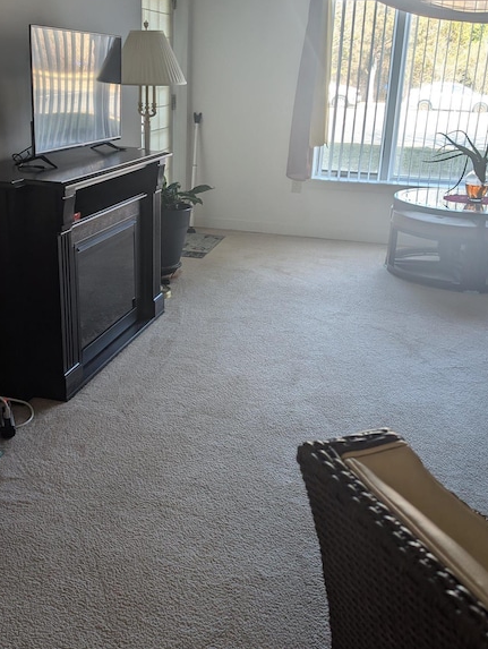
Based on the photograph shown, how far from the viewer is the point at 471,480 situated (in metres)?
2.30

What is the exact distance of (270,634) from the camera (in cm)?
165

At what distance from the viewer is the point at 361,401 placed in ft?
9.25

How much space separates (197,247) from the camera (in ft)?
16.6

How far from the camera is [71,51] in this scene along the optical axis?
2.79 meters

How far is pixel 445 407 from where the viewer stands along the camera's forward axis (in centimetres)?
282

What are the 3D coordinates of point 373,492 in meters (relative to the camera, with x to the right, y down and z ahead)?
(0.16, 0.21, 0.85)

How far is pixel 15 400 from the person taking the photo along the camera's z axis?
2.64m

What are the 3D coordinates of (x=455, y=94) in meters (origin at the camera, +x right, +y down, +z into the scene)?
(1.57, -1.71, 5.02)

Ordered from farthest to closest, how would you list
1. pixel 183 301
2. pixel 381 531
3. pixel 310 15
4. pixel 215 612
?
pixel 310 15 > pixel 183 301 > pixel 215 612 > pixel 381 531

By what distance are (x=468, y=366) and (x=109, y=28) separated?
107 inches

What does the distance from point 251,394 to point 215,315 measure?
3.19 ft

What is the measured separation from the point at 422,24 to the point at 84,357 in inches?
146

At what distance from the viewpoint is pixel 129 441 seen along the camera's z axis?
2439 mm

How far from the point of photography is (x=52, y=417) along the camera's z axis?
257 centimetres

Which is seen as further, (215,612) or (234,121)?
(234,121)

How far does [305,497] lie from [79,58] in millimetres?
2071

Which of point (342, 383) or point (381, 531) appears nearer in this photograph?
point (381, 531)

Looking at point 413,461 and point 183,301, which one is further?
point 183,301

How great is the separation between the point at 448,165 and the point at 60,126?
134 inches

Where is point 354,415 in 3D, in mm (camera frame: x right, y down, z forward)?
(442, 361, 2702)

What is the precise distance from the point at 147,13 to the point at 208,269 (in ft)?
6.07

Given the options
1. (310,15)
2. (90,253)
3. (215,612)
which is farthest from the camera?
(310,15)
